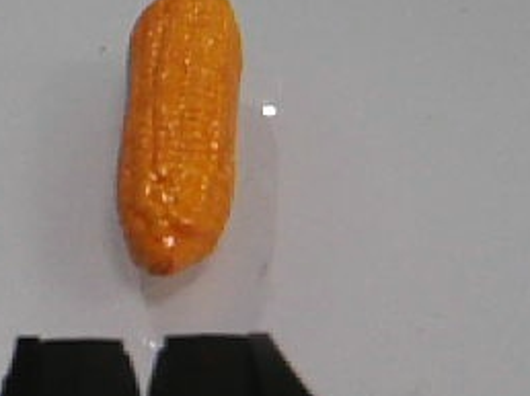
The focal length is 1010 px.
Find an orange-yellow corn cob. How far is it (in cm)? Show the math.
Pixel: (183, 62)
Opposite edges: (125, 129), (235, 136)
Span in the image = √((235 - 125)² + (136 - 129)²) = 110 px
Physical span ≈ 3.7 cm
Depth = focal length · physical span / span in the image = 1010 · 3.7 / 110 = 34.0 cm
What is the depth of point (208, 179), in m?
0.322
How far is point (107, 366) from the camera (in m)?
0.105
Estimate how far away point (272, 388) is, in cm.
9.7
